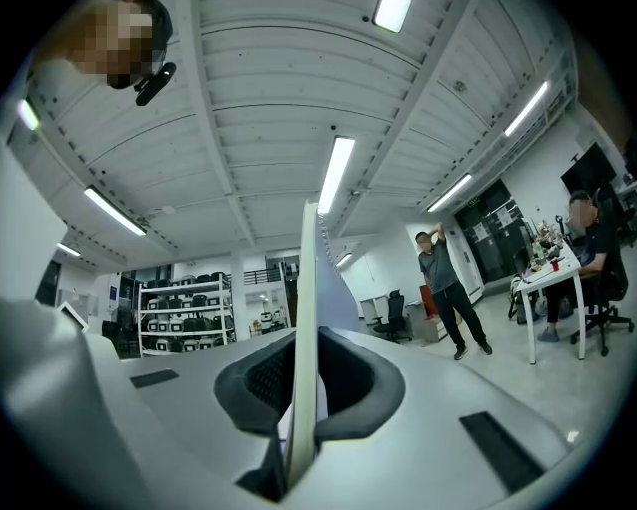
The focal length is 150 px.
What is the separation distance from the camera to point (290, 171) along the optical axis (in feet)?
6.15

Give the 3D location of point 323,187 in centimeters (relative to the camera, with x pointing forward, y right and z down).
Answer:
(175.3, 6.2, -82.9)

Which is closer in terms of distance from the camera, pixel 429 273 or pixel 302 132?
pixel 302 132

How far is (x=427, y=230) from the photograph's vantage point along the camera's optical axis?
3183mm

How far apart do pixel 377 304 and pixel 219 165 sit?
4.41 meters

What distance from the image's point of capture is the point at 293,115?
3.888 ft

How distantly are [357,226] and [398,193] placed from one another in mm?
1319

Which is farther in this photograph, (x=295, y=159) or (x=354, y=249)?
(x=354, y=249)

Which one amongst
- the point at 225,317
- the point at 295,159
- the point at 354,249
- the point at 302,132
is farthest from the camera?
the point at 354,249

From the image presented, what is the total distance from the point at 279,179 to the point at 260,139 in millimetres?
646

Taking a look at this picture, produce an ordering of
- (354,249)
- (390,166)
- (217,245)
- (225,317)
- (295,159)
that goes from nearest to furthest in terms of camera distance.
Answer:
(295,159), (390,166), (225,317), (217,245), (354,249)

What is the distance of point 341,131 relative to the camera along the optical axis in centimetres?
144.8

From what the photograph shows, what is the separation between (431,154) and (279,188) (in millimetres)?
2578

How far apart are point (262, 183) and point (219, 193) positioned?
0.67 metres

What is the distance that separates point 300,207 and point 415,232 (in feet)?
8.50

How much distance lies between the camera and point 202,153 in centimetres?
125.3

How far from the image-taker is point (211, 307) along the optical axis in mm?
2315

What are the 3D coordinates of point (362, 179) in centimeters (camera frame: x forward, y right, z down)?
(226.2, 72.3, -123.5)

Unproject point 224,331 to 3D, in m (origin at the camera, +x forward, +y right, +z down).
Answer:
(2.079, -1.529, 1.258)

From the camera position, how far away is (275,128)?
4.181 ft

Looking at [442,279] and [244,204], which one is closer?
[442,279]

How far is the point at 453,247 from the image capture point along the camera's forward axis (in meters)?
3.31

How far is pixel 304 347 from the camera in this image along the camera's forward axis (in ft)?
0.27
